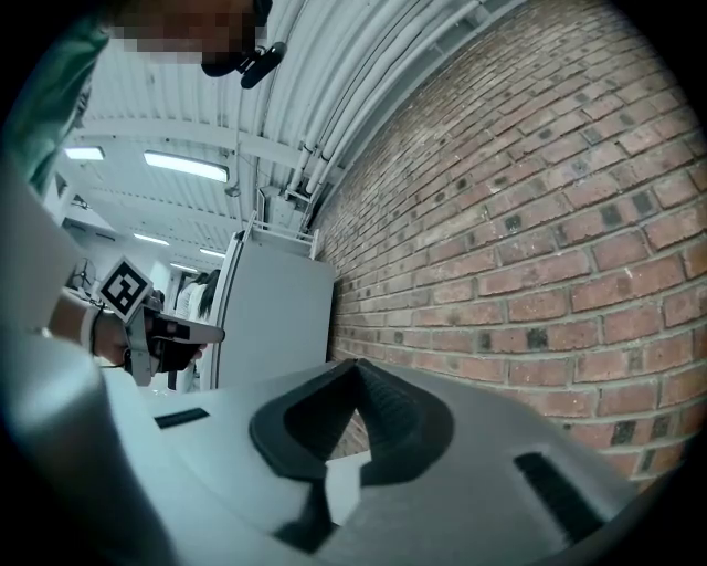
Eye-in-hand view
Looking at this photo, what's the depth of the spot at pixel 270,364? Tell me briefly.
The spot at pixel 270,364 has a depth from the camera of 645 mm.
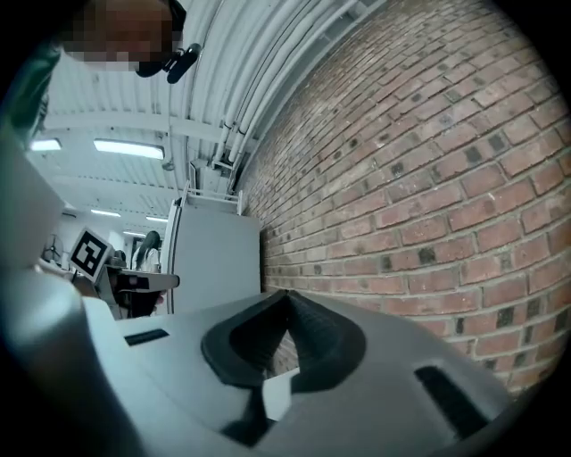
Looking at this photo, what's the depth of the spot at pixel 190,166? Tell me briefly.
The spot at pixel 190,166 has a depth from the camera of 1824 mm.
